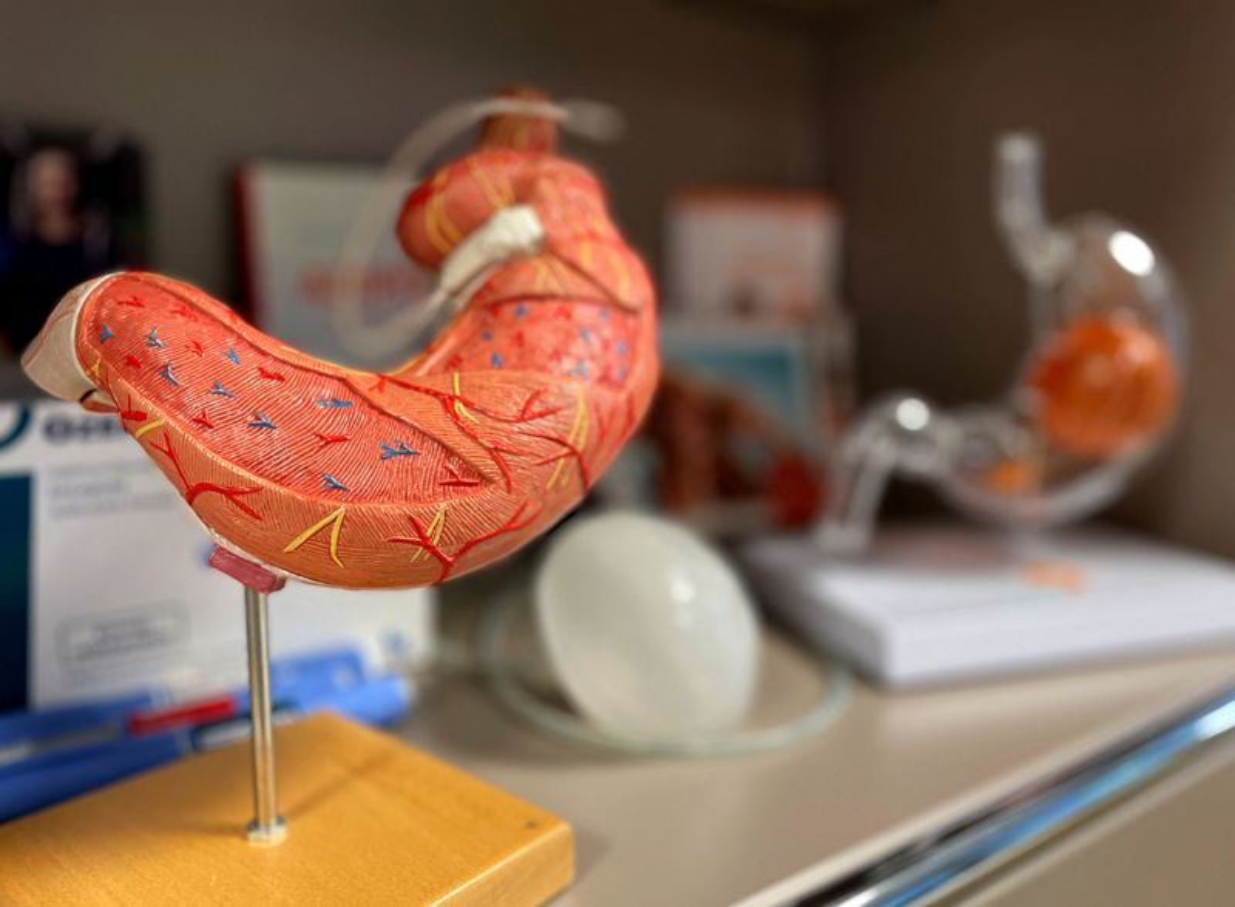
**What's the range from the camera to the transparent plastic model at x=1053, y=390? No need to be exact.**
733 mm

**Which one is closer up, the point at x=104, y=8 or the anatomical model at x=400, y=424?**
the anatomical model at x=400, y=424

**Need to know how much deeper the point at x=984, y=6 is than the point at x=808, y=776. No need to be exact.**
285 mm

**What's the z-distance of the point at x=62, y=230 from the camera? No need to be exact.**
698 mm

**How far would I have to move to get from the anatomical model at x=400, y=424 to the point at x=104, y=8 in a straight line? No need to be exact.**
346 mm

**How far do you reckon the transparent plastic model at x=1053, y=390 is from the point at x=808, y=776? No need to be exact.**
246 mm

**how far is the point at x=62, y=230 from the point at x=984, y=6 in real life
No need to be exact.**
506 mm

